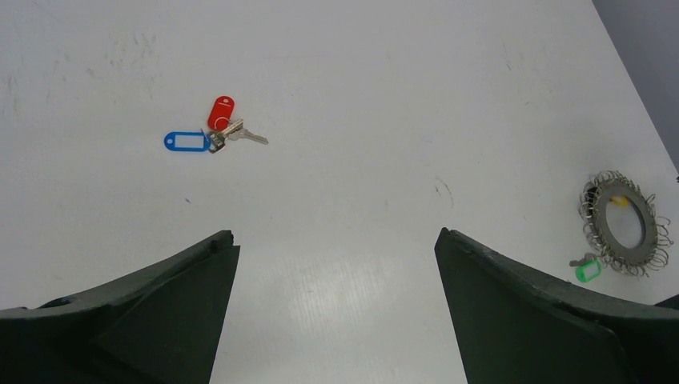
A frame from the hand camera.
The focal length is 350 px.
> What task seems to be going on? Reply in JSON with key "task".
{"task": "possibly picking up tagged keys and hanging them on a ring with hooks"}
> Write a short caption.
A black two-fingered gripper over a white surface with colour-tagged keys and a grey ring edged with wire hooks.
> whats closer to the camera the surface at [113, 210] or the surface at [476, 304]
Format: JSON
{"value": "surface at [476, 304]"}
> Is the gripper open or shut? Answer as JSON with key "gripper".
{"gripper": "open"}
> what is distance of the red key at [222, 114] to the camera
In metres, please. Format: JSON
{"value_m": 0.401}
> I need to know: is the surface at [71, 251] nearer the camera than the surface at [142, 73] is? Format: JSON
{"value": true}
